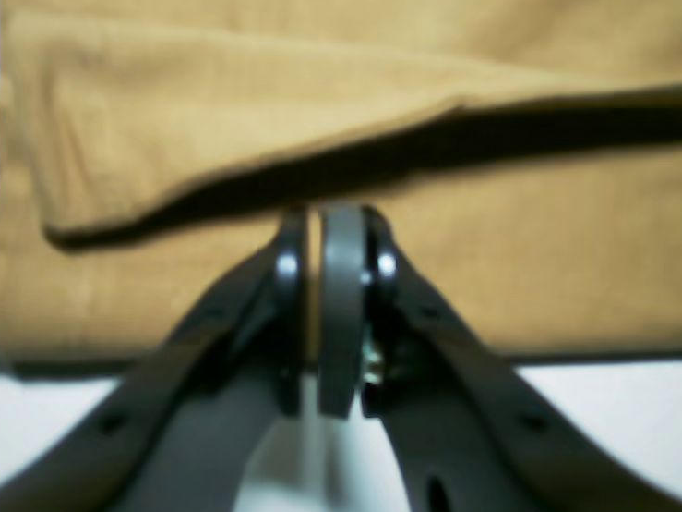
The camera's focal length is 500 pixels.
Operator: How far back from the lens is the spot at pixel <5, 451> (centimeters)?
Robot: Roughly 11.9 cm
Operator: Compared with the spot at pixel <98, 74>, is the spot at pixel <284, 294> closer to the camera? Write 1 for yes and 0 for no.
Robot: 1
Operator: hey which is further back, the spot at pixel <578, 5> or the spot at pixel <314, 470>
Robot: The spot at pixel <578, 5>
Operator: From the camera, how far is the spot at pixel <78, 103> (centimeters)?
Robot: Roughly 12.6 cm
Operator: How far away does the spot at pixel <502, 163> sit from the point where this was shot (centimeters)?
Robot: Roughly 15.6 cm
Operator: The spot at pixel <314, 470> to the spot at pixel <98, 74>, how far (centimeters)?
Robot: Roughly 11.8 cm
